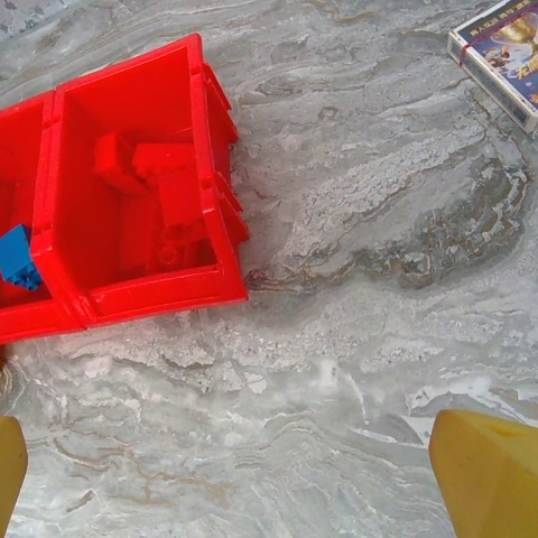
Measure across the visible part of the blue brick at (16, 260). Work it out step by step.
True size ≈ 4.6 cm
Opposite edges: (9, 232), (23, 286)
Size in pixels = √((23 - 9)² + (286 - 232)²) = 56 px
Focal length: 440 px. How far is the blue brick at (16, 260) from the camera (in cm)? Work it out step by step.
Distance = focal length × true size / size in pixels = 440 × 4.6 / 56 = 36.1 cm
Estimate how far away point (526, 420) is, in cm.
22.8
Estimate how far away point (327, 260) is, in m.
0.295
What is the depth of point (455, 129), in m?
0.293
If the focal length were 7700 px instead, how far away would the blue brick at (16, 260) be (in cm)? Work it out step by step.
Distance = focal length × true size / size in pixels = 7700 × 4.6 / 56 = 632.5 cm
